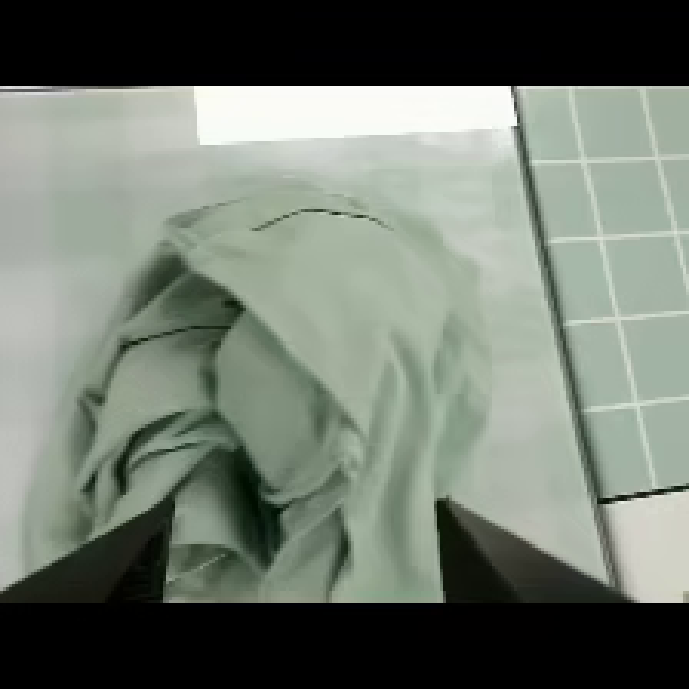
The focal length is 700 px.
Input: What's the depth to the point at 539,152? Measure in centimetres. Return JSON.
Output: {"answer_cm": 42.4}
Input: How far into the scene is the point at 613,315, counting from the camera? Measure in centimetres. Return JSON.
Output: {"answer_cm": 40.7}
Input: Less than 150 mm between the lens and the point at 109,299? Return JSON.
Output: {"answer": false}
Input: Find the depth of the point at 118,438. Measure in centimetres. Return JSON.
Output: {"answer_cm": 30.7}
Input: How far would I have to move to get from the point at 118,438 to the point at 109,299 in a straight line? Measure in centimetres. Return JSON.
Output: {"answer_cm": 8.3}
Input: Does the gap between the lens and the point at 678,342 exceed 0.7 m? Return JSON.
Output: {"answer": false}
